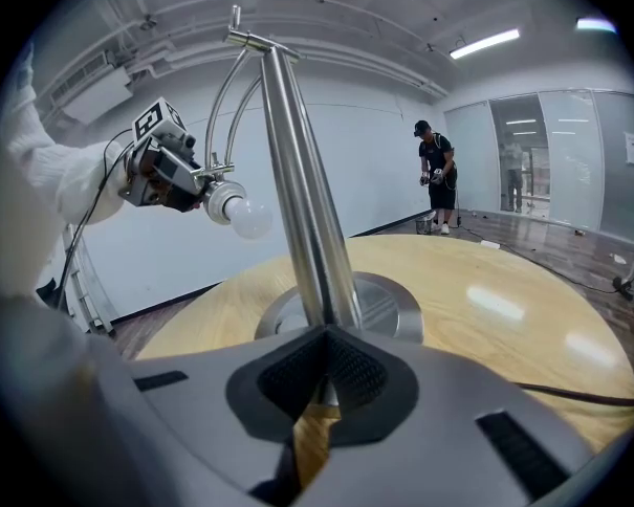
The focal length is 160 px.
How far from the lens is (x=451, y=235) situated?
1.863 meters

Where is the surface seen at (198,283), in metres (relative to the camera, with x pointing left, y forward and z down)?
(1.677, 1.950, 0.429)

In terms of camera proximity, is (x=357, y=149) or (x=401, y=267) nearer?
(x=401, y=267)

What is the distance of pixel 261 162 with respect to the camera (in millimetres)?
1841

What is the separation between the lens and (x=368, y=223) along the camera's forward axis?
2600 mm

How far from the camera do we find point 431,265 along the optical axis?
20.8cm

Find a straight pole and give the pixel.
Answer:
(300, 203)

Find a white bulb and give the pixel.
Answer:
(245, 218)

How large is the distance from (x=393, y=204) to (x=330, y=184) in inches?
51.85

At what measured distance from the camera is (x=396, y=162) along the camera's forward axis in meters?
2.484

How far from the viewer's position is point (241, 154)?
173.2cm

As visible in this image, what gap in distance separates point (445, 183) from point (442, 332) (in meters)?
2.476

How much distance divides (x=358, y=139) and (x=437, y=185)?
1.409m

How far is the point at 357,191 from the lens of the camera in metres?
2.385

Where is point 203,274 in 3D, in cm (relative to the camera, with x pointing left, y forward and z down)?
(157.6, 195.2, 30.5)

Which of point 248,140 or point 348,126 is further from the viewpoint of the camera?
point 348,126

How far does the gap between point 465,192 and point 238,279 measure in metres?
4.463

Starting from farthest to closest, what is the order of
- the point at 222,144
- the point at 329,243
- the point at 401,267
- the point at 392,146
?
the point at 392,146 > the point at 222,144 > the point at 401,267 > the point at 329,243

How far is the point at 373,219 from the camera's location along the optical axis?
2.612m
